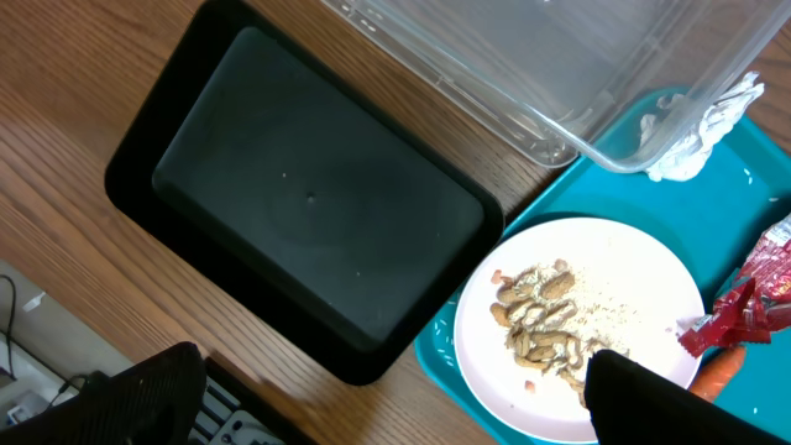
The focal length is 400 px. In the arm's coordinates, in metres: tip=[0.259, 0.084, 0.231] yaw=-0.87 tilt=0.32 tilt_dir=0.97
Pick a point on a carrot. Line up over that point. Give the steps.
Carrot: at (721, 370)
Spot straight below the gripper: (421, 222)
Offset right in the image ≈ 0.234 m
Offset up in the image ≈ -0.107 m
Image right, in the arm's axes = (cos(yaw), sin(yaw)) = (cos(-0.87), sin(-0.87)) = (0.645, -0.764)
Image up, in the arm's axes = (-sin(yaw), cos(yaw)) = (0.764, 0.645)
Move = offset right × image right + offset up × image up = 0.234 × (0.645, -0.764) + (-0.107) × (0.764, 0.645) = (0.069, -0.248) m
New position = tip + move = (0.259, 0.084) + (0.069, -0.248) = (0.328, -0.164) m
Length of the move = √(0.069² + (-0.248)²) = 0.257 m
Lined up before moving (within 0.02 m)? 0.257 ≥ 0.02, so no
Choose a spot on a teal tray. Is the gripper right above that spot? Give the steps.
Teal tray: at (707, 214)
Spot straight below the gripper: (421, 222)
Offset right in the image ≈ 0.218 m
Offset up in the image ≈ 0.012 m
Image right, in the arm's axes = (cos(yaw), sin(yaw)) = (cos(-0.87), sin(-0.87)) = (0.645, -0.764)
Image up, in the arm's axes = (-sin(yaw), cos(yaw)) = (0.764, 0.645)
Move = offset right × image right + offset up × image up = 0.218 × (0.645, -0.764) + 0.012 × (0.764, 0.645) = (0.150, -0.159) m
New position = tip + move = (0.259, 0.084) + (0.150, -0.159) = (0.409, -0.075) m
Length of the move = √(0.150² + (-0.159)²) = 0.219 m
Lined up (within 0.02 m)? 0.219 ≥ 0.02, so no
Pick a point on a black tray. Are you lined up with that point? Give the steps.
Black tray: at (267, 172)
Spot straight below the gripper: (421, 222)
Offset right in the image ≈ -0.128 m
Offset up in the image ≈ 0.039 m
Image right, in the arm's axes = (cos(yaw), sin(yaw)) = (cos(-0.87), sin(-0.87)) = (0.645, -0.764)
Image up, in the arm's axes = (-sin(yaw), cos(yaw)) = (0.764, 0.645)
Move = offset right × image right + offset up × image up = -0.128 × (0.645, -0.764) + 0.039 × (0.764, 0.645) = (-0.053, 0.123) m
New position = tip + move = (0.259, 0.084) + (-0.053, 0.123) = (0.206, 0.207) m
Length of the move = √((-0.053)² + 0.123²) = 0.134 m
Lined up (within 0.02 m)? 0.134 ≥ 0.02, so no
